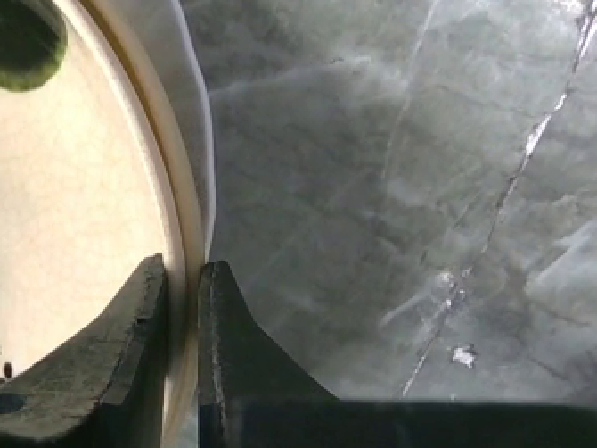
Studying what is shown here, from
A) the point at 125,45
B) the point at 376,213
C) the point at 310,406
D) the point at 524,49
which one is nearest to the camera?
the point at 310,406

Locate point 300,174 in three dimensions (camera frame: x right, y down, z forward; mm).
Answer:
(0, -14, 203)

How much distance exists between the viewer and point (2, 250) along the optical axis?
19.9 centimetres

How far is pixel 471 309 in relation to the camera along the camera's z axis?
7.09 inches

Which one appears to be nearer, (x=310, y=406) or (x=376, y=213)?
(x=310, y=406)

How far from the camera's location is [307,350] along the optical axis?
20.9 centimetres

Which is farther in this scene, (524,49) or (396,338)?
(396,338)

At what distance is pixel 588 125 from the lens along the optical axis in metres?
0.160

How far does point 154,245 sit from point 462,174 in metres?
0.077

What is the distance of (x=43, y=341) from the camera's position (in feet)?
0.639

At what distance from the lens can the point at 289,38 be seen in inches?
7.83

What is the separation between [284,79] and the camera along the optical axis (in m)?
0.202

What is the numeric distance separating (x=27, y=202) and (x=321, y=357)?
94 millimetres

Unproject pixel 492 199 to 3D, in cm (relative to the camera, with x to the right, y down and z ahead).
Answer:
(4.6, -0.6, 17.4)

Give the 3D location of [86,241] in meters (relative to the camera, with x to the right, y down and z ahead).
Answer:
(-0.054, 0.005, 0.173)

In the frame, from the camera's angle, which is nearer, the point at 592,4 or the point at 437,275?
the point at 592,4

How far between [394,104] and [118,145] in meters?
0.073

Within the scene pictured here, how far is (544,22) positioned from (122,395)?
0.129 m

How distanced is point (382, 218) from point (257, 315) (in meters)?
0.053

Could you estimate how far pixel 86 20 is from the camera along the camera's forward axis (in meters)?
0.137

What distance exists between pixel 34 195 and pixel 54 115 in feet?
0.089

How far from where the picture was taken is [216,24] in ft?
0.699

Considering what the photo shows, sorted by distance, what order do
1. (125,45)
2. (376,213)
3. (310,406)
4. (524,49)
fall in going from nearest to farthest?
(310,406)
(125,45)
(524,49)
(376,213)
